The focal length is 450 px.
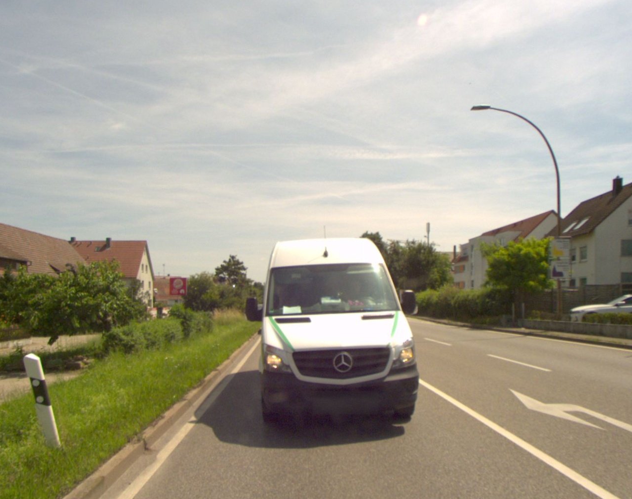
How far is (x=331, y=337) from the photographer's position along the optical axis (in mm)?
5505

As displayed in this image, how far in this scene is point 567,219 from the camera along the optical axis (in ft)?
165

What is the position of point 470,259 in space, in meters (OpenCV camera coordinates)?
(24.57, 2.13, 74.44)

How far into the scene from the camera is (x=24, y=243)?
44987 mm

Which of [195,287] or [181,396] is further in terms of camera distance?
[195,287]

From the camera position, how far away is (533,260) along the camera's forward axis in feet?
75.1

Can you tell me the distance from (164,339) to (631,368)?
1517 centimetres

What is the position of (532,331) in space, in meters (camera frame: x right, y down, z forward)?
(9.46, 3.73, 20.12)

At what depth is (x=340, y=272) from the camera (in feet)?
22.0

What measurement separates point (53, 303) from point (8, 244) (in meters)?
34.8

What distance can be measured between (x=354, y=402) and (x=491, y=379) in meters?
5.08

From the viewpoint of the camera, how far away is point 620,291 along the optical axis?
24456mm

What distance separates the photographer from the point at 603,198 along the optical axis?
1825 inches

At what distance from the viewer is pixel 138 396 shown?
6.77 metres

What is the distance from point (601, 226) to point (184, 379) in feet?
138

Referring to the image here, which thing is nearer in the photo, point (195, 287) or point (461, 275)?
point (195, 287)

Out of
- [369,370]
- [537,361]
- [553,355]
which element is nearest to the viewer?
[369,370]

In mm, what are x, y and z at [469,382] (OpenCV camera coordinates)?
(2975, 2620, 8709)

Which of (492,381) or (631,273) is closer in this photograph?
(492,381)

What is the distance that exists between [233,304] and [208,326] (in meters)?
15.4

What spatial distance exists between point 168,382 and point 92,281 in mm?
8158

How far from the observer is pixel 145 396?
686 centimetres

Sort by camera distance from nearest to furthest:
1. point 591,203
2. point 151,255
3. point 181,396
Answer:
1. point 181,396
2. point 591,203
3. point 151,255
